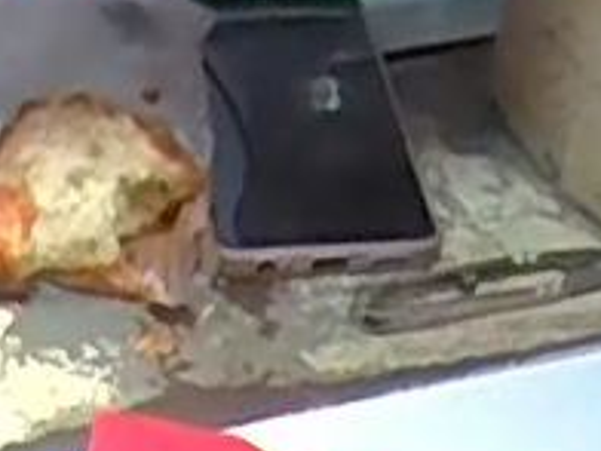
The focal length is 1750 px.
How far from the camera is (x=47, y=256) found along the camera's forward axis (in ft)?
1.758

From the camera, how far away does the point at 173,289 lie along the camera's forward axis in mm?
530

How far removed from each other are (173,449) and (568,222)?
0.190m

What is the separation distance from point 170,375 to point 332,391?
48mm

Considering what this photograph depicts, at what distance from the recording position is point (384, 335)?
53.6 centimetres

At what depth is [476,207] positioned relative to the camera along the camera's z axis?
0.588 m

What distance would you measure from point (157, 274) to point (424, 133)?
13.0 centimetres

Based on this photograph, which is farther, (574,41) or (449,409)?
(574,41)

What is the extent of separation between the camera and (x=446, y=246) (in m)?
0.580

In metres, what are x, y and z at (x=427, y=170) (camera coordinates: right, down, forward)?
(0.044, -0.019, 0.605)

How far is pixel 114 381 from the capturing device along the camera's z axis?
51.1cm

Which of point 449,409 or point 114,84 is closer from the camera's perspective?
point 449,409

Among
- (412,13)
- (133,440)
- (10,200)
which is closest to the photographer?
(133,440)

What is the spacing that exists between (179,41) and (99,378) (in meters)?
0.127

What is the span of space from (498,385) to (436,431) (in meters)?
0.026

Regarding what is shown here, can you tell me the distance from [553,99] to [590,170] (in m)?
0.028

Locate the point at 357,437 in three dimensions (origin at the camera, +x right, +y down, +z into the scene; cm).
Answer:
(1.6, 6.1, 50.9)

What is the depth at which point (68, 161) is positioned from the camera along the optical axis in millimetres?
535

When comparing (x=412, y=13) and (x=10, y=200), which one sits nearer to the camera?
(x=10, y=200)

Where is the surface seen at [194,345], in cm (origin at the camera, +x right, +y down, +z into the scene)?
(-3.2, 3.6, 52.7)

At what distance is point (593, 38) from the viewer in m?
0.571

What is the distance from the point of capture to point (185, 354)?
0.523 m

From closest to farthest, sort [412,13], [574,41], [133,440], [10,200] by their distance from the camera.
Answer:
[133,440]
[10,200]
[574,41]
[412,13]
